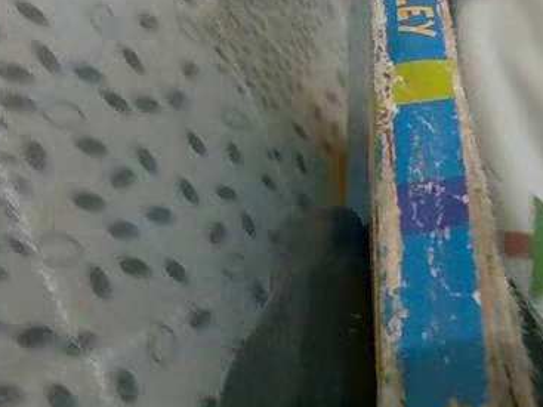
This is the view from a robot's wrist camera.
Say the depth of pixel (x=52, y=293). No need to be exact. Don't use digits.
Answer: fifteen centimetres
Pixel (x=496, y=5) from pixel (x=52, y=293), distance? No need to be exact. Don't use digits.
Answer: twenty-six centimetres
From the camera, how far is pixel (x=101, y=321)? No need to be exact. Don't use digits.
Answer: fifteen centimetres
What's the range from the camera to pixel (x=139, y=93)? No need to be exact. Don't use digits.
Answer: eighteen centimetres
